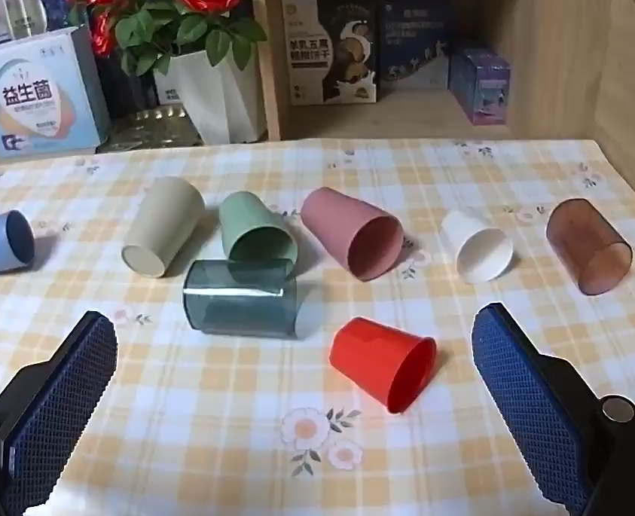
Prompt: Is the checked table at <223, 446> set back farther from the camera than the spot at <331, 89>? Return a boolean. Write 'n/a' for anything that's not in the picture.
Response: False

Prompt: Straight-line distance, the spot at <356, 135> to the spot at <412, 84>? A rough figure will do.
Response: 25 centimetres.

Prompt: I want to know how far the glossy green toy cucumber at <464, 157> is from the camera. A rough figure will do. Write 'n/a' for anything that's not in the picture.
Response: n/a

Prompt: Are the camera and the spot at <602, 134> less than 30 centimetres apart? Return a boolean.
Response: False

